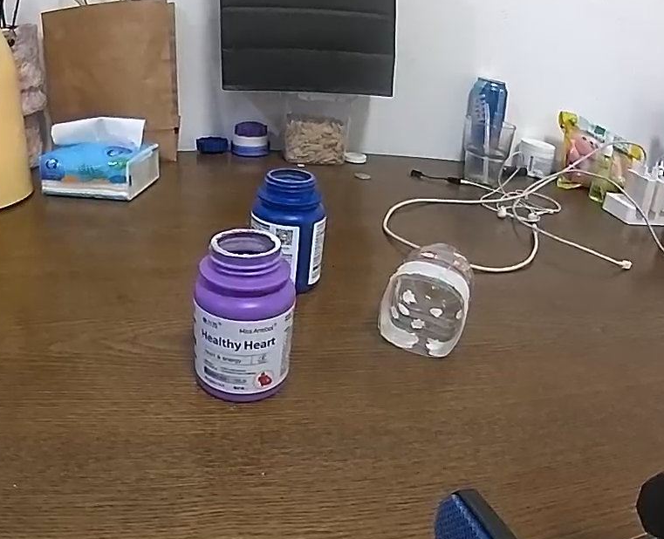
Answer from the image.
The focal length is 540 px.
Please verify whether the lens is less than 0.6 meters from the brown wooden table @ (37,445).
[A] Yes
[B] No
A
Verify: the spot at (517,256) has smaller depth from the camera than the purple bottle @ (243,316).
[A] Yes
[B] No
B
In three-dimensional space, how far apart are the spot at (551,513) and the purple bottle @ (243,316)?
[A] 0.536 meters
[B] 0.142 meters
[C] 0.344 meters
[D] 0.221 meters
D
Can you estimate how far the brown wooden table @ (37,445) is from the tissue box @ (99,166)?
[A] 1.521 meters
[B] 0.432 meters
[C] 0.658 meters
[D] 1.000 meters
B
I need to know if the tissue box @ (99,166) is closer than 0.3 meters to the camera.
[A] Yes
[B] No
B
Assess if the spot at (551,513) is at a larger distance from the camera than the spot at (518,236).
[A] No
[B] Yes
A
quick check: the spot at (632,229) or the spot at (90,419) closer to cam?
[A] the spot at (90,419)
[B] the spot at (632,229)
A
